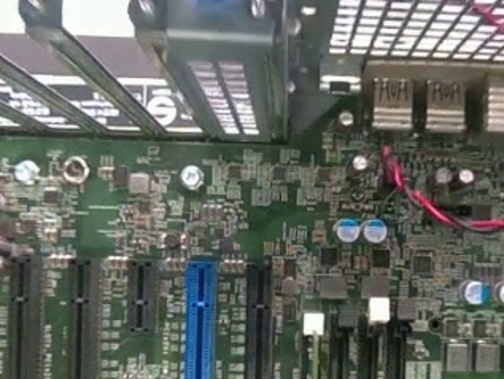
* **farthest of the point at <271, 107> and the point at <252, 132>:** The point at <252, 132>.
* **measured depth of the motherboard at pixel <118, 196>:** 23 cm.
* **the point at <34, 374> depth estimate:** 22 cm.
